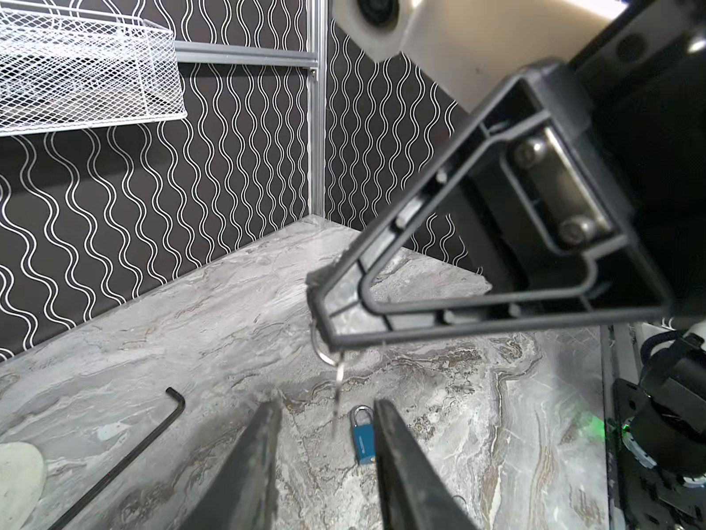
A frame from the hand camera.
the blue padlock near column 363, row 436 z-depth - 0.362 m.
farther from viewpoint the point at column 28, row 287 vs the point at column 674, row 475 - The point at column 28, row 287.
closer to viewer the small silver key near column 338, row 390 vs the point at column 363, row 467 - The point at column 363, row 467.
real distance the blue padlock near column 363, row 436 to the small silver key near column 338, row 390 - 0.070 m.
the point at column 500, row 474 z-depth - 0.360 m.
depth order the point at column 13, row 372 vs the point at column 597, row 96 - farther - The point at column 13, row 372.
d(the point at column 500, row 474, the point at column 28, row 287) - 0.703 m.
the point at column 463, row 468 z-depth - 0.360 m.
